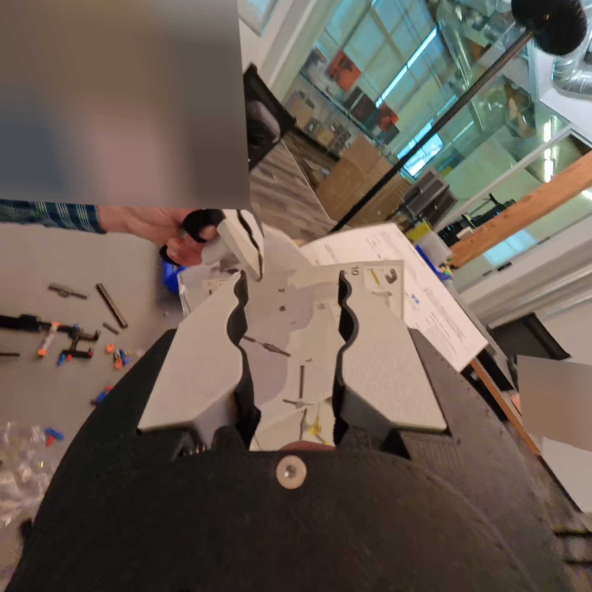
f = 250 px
Estimate depth: the spot at pixel 208,222.
0.25 m
From this vantage point, how far off is the open booklet at 380,276?
0.23 m
Which is closer to where the photo was taken from, the part-built model at 57,328 or the spot at pixel 321,230?
the part-built model at 57,328
Which is closer to the camera if you compare the spot at pixel 406,187 and the spot at pixel 382,163?
the spot at pixel 382,163
Who is nearer to the camera, the spot at pixel 435,163 or the spot at pixel 289,515?
the spot at pixel 289,515
Give the depth of the spot at pixel 362,104 relative to the camera.
4.94 m
